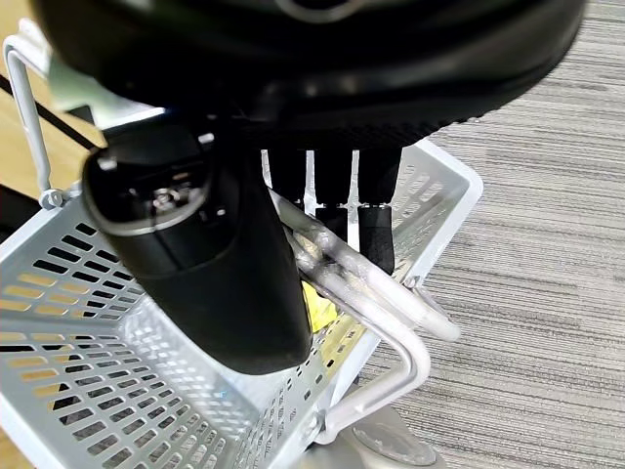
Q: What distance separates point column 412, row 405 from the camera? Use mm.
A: 502 mm
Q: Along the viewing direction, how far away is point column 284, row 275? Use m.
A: 0.077 m
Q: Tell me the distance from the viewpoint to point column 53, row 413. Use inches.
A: 9.4 in
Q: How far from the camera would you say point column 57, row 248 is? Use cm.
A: 27.4 cm
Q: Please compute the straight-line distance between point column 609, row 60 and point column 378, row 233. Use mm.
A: 983 mm
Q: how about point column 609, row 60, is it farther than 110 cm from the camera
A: No
